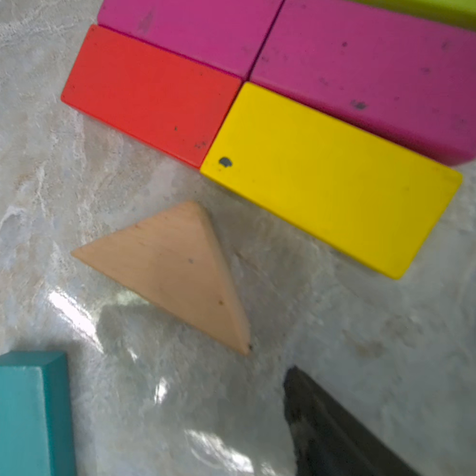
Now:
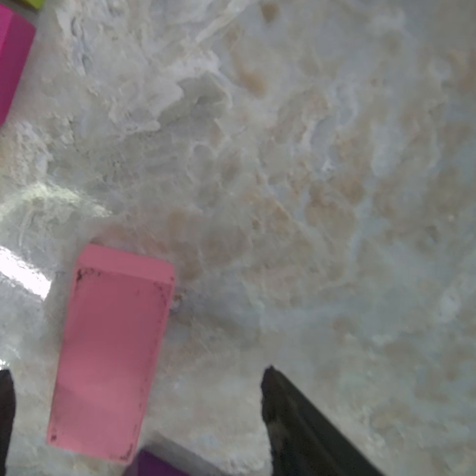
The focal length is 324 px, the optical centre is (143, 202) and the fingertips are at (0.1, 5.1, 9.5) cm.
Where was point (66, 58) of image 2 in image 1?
out of view
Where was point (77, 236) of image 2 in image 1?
out of view
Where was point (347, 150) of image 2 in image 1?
out of view
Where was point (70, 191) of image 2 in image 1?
out of view
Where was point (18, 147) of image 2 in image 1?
[463, 189]
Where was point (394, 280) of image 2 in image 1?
out of view
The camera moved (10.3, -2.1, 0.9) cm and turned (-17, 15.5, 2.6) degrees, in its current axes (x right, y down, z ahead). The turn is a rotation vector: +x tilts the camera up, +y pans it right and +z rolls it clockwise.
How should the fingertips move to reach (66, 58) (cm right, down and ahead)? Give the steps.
Same point in image 1: out of view, so can't triangulate
Depth: about 9.4 cm
Right of the camera: about -2.2 cm
Down from the camera: about -3.9 cm
Offset = (right, down, depth) - fingertips = (-2.2, -3.9, 9.4) - (0.1, 5.1, 9.5) = (-2.3, -9.0, -0.1) cm
Is that point where the fingertips would close? no
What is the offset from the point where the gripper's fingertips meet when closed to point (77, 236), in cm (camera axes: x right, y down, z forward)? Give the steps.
Same point in image 1: out of view, so can't triangulate
Depth: about 10.5 cm
Right of the camera = (x - centre x) * depth / focal length = (77 - 143) * 10.5 / 324 = -2.1 cm
Down from the camera = (y - centre y) * depth / focal length = (236 - 202) * 10.5 / 324 = 1.1 cm
Offset = (right, down, depth) - fingertips = (-2.1, 1.1, 10.5) - (0.1, 5.1, 9.5) = (-2.2, -4.0, 1.0) cm
Is that point where the fingertips would close? no
